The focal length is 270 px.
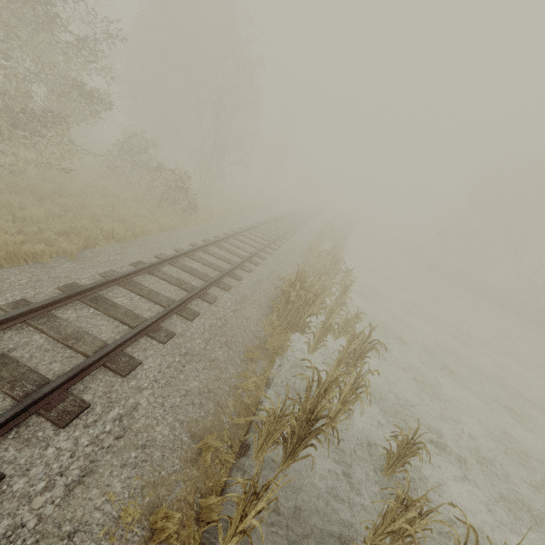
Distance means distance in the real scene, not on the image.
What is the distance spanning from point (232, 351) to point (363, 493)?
11.5 ft

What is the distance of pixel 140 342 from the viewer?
16.4 ft

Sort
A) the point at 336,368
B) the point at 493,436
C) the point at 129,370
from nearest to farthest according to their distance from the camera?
the point at 129,370, the point at 336,368, the point at 493,436

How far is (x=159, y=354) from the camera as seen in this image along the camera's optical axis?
4.91m

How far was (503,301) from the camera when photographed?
1110 inches

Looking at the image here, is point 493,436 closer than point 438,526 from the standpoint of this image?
No

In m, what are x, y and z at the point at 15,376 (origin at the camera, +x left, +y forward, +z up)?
(3.39, 3.60, -1.38)

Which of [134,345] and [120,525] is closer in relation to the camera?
[120,525]

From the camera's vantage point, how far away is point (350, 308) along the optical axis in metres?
12.8

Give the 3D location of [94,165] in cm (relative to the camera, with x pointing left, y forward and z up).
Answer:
(1088, 1662, 652)

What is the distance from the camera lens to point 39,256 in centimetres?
629

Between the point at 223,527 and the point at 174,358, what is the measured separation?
2565 millimetres

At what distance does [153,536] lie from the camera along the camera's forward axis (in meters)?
2.96

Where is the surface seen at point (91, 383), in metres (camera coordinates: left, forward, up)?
(2.63, 3.96, -1.61)

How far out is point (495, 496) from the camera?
5941 mm

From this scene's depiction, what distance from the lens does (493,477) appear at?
6.46 m

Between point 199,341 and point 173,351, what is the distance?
71cm

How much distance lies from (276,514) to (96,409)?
3.01 m

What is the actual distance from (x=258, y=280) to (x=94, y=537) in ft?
24.5

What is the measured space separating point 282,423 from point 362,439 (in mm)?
2684

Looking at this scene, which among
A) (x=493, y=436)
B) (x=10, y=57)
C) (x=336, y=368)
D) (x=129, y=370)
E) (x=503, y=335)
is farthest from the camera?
(x=503, y=335)

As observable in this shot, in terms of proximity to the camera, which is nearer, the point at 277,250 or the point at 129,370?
the point at 129,370

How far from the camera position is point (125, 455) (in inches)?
135
